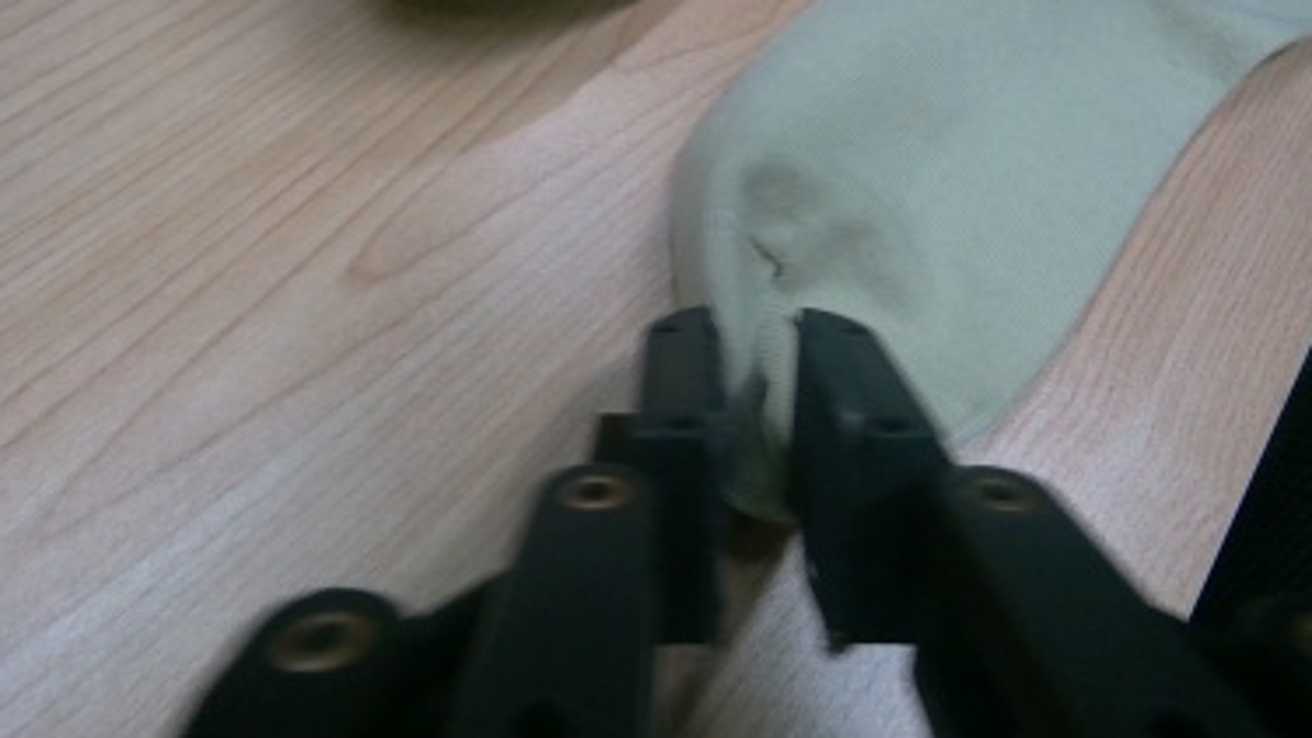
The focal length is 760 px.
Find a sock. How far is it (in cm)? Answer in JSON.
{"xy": [925, 162], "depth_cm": 12.0}
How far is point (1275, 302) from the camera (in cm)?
13.5
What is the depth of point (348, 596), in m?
0.06
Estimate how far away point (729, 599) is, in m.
0.10
